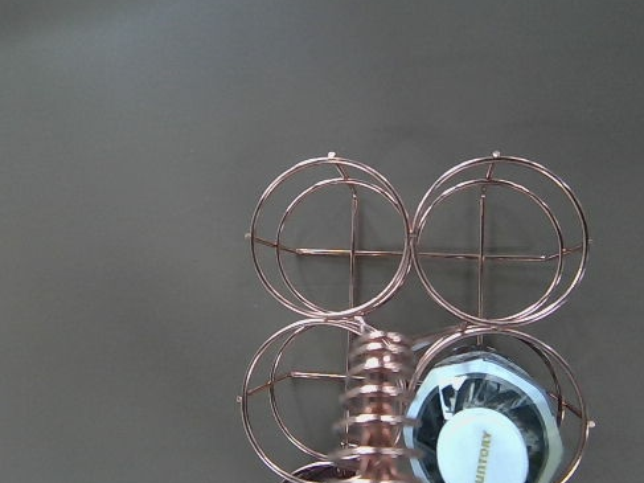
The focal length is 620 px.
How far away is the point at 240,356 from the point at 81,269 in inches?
5.52

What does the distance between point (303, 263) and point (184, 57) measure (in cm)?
18.4

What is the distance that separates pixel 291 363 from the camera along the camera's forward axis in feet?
1.445

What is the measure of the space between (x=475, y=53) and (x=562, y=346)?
214 mm

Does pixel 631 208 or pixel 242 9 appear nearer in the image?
pixel 631 208

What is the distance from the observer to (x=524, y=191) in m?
0.431

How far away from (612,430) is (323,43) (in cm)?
33.7

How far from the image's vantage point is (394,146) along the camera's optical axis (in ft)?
1.462

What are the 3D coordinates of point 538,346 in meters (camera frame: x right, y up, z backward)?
(0.147, -0.071, -0.421)

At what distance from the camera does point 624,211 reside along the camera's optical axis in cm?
42.3

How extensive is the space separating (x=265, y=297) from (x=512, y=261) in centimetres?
17.6

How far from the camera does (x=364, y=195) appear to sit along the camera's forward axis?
0.445m

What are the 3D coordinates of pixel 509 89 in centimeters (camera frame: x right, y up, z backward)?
(13.3, 10.8, -44.0)

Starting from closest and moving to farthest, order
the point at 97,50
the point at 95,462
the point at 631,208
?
the point at 631,208
the point at 95,462
the point at 97,50

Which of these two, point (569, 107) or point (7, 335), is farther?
point (7, 335)

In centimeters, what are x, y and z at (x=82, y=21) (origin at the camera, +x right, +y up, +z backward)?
(-19.0, 17.4, -48.4)

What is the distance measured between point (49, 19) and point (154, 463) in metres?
0.356

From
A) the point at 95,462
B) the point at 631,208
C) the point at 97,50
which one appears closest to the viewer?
the point at 631,208

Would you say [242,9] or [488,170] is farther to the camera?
[242,9]

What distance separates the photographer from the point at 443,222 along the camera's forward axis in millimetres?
437

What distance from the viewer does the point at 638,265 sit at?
0.419 m

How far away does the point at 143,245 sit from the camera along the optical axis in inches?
18.15

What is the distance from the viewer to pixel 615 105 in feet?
1.410
